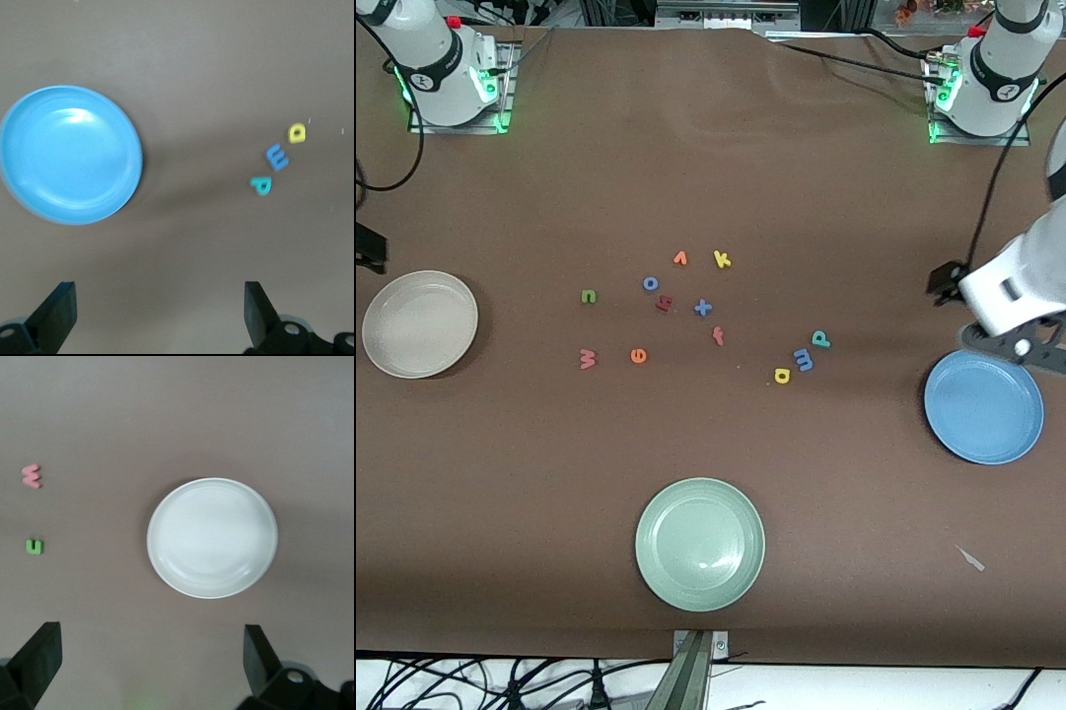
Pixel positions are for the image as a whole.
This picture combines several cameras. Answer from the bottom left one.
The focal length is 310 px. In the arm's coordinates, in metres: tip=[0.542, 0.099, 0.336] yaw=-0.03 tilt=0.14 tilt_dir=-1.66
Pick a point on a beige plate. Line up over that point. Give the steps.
Beige plate: at (211, 536)
Spot straight below the gripper: (168, 505)
Gap right in the image: about 0.068 m
Gap up in the image: about -0.055 m
Image right, in the arm's axes = (cos(yaw), sin(yaw)) = (cos(-0.03), sin(-0.03)) = (1.000, -0.030)
Image up, in the arm's axes = (-sin(yaw), cos(yaw)) = (0.030, 1.000)
Move = gap right * image right + gap up * image up = 0.068 * (1.000, -0.030) + (-0.055) * (0.030, 1.000) = (0.066, -0.057) m
Goal = tip + move = (0.542, 0.099) + (0.066, -0.057) = (0.608, 0.042) m
Length of the move = sqrt(0.066^2 + (-0.057)^2) = 0.087 m
Already lined up (within 0.02 m)? 0.087 >= 0.02, so no
